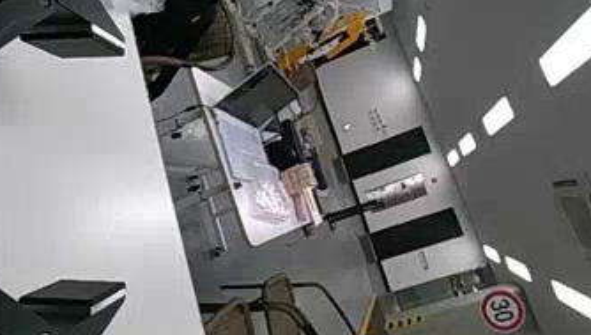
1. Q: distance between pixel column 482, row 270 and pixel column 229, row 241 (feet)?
29.2
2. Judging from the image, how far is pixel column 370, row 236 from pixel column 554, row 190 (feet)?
22.0
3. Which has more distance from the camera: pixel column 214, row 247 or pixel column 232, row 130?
pixel column 214, row 247
